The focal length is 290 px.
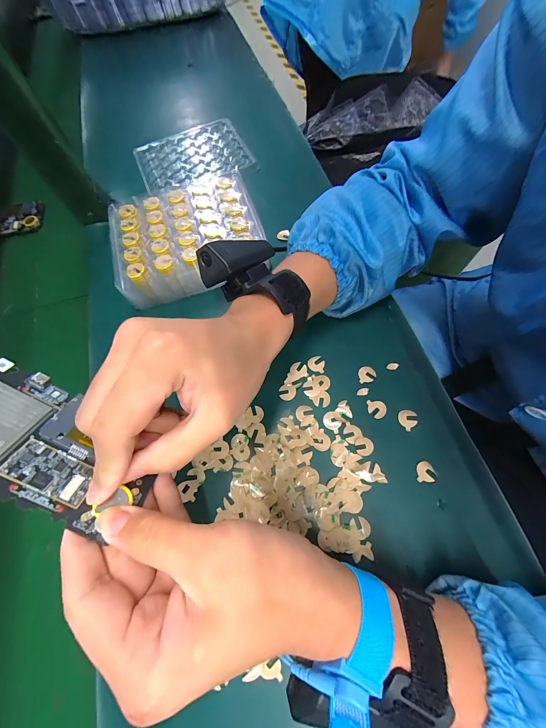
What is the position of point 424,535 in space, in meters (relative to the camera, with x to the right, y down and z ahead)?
(0.127, 0.144, 0.242)

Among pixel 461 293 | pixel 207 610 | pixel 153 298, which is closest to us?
pixel 207 610

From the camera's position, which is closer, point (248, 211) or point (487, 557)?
point (487, 557)

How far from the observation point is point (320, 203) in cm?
28.8

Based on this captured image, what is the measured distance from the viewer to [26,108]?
28.7cm

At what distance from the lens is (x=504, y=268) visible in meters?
0.261

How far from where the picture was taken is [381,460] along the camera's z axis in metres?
0.266

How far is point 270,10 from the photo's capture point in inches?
31.22

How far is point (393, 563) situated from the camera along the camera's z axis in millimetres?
236

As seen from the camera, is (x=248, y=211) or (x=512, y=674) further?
(x=248, y=211)

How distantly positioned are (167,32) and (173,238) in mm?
712

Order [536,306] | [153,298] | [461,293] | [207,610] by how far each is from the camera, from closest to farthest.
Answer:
[207,610] → [536,306] → [153,298] → [461,293]

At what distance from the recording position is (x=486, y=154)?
211 mm

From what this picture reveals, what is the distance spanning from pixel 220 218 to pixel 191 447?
0.275 metres

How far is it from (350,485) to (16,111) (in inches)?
18.97

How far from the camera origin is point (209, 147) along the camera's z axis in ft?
1.522

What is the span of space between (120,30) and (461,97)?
2.780 ft

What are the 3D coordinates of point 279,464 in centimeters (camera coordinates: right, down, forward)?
(0.6, 9.4, 26.8)

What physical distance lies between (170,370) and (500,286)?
0.976 feet

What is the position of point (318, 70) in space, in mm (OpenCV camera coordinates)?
(140, -901, 886)

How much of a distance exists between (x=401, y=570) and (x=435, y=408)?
0.469 ft

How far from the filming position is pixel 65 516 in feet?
0.500

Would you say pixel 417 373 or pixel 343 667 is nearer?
pixel 343 667
